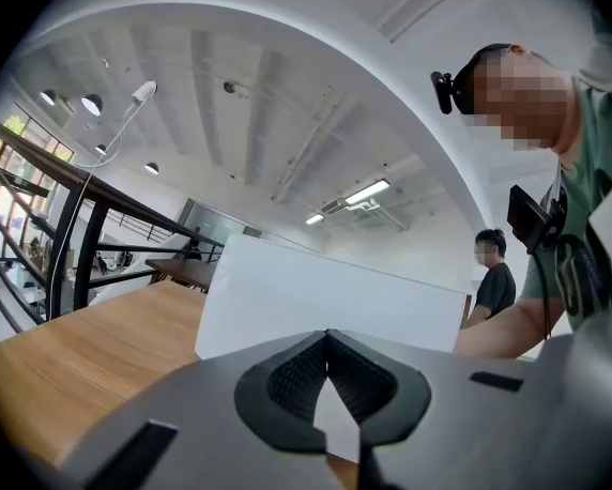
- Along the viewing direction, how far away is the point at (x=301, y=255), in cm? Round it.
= 23
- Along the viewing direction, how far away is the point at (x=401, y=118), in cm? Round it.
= 83
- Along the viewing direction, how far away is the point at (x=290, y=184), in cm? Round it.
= 472
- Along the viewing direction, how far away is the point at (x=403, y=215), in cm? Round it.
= 359
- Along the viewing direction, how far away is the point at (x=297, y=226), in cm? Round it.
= 633
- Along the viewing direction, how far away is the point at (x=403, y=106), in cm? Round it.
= 74
